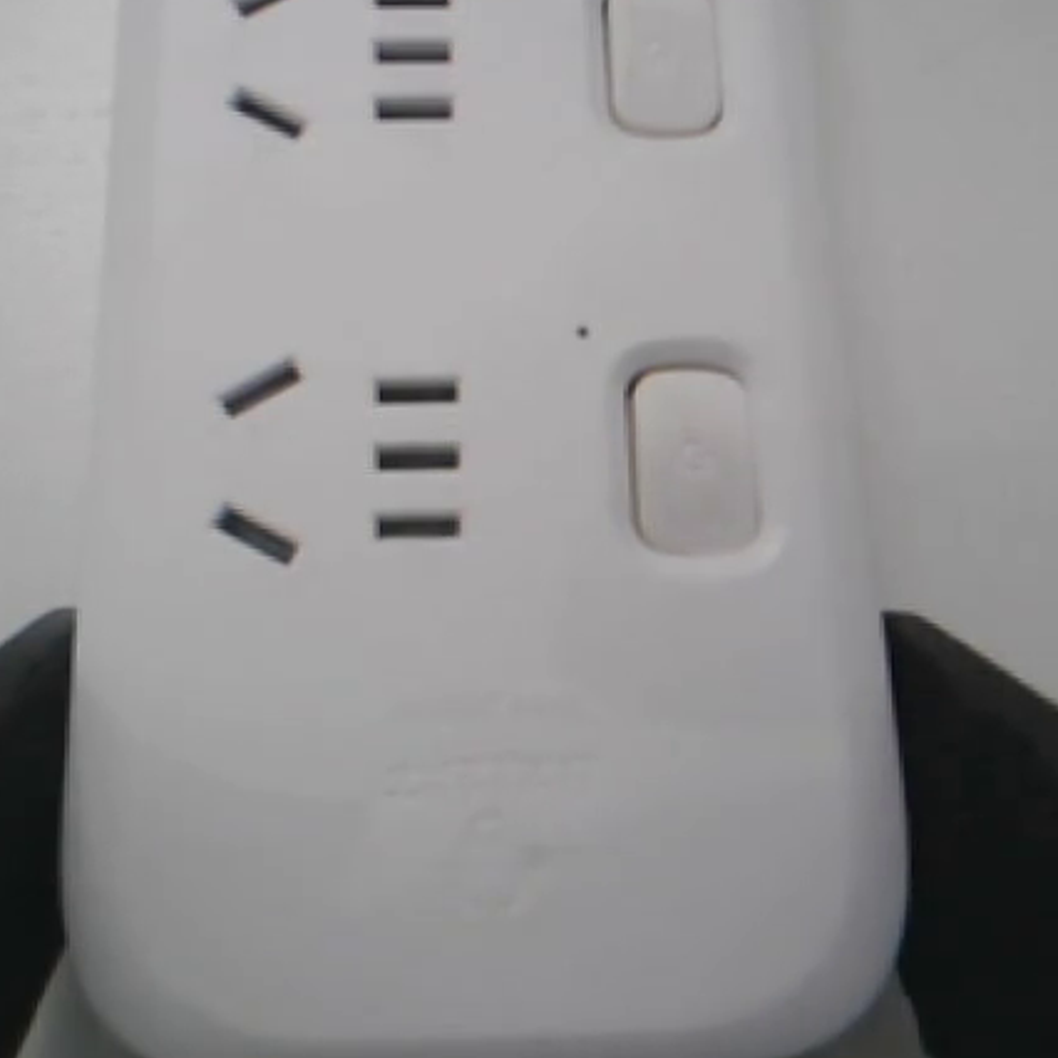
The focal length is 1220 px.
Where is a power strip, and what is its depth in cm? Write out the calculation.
Pixel: (485, 758)
Opposite edges: (95, 479), (853, 479)
Apparent size = 853 - 95 = 758 px
Actual size: about 6.6 cm
Depth = focal length * actual size / apparent size = 1220 * 6.6 / 758 = 10.6 cm
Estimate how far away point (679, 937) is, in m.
0.095
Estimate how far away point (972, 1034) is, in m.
0.096
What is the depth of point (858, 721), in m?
0.101
